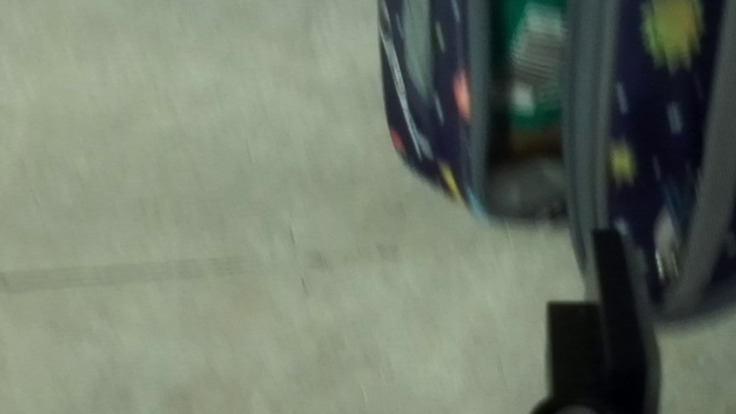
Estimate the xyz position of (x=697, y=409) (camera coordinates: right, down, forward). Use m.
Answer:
(0.160, 0.098, 0.409)

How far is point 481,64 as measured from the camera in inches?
8.86

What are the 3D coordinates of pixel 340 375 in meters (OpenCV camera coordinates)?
(-0.010, 0.065, 0.343)

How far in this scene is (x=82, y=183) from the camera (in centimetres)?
28.9

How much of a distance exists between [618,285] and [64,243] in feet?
0.70

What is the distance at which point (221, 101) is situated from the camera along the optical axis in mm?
292

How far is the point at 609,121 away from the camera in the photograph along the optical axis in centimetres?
21.6

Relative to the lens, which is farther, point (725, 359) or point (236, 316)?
point (725, 359)

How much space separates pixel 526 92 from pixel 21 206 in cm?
15.8

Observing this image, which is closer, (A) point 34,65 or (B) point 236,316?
(A) point 34,65

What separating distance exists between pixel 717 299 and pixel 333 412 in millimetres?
161

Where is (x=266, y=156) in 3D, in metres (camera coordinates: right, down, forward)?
(-0.033, -0.016, 0.303)

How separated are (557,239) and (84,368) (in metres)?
0.18

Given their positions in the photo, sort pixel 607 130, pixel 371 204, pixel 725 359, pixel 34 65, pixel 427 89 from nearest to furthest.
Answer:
1. pixel 607 130
2. pixel 427 89
3. pixel 34 65
4. pixel 371 204
5. pixel 725 359

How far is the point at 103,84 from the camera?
281 mm

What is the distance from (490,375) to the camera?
1.193 feet

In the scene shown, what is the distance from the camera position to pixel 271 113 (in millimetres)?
297

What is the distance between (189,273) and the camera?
0.31m

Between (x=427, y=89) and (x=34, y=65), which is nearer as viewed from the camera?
(x=427, y=89)

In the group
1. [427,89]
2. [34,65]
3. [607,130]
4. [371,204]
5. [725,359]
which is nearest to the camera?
[607,130]

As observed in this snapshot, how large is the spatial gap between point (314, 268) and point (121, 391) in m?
0.08

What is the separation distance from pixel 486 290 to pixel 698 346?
120mm

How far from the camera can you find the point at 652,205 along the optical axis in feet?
0.75
